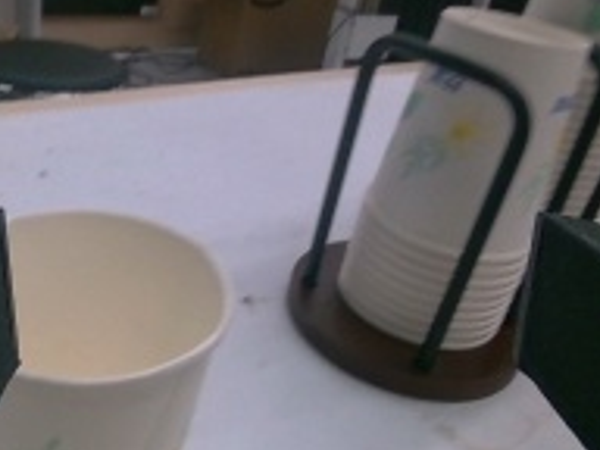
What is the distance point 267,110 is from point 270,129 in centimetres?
4.3

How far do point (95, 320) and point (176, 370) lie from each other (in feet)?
0.16

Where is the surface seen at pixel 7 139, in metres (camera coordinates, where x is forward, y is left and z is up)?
(0.411, 0.185, 0.055)

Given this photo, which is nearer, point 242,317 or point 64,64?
point 242,317

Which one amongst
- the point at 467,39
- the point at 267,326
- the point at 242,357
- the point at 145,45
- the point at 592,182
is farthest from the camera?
the point at 145,45

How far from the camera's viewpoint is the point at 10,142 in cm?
40.5

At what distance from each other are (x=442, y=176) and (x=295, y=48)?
268.3 cm

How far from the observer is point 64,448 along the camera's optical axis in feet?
0.48

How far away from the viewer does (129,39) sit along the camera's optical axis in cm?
282.9

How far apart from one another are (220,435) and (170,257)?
0.08 meters

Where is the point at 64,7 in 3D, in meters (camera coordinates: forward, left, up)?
(2.586, 0.930, 0.856)

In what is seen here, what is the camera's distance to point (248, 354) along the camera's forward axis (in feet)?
0.91

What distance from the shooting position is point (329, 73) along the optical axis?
2.401 feet

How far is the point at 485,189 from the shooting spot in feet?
0.85

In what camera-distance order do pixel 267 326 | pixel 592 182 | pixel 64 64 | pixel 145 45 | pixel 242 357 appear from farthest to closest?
pixel 145 45 → pixel 64 64 → pixel 592 182 → pixel 267 326 → pixel 242 357

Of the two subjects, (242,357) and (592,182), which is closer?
(242,357)

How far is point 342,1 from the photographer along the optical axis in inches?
95.73

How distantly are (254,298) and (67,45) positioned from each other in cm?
119.8

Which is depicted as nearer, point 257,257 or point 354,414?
point 354,414

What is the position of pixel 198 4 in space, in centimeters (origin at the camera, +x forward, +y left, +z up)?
(294.8, 45.1, 96.0)

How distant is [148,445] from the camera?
15.7cm

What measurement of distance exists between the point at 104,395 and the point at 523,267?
202 mm

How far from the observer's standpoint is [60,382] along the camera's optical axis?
0.14 m
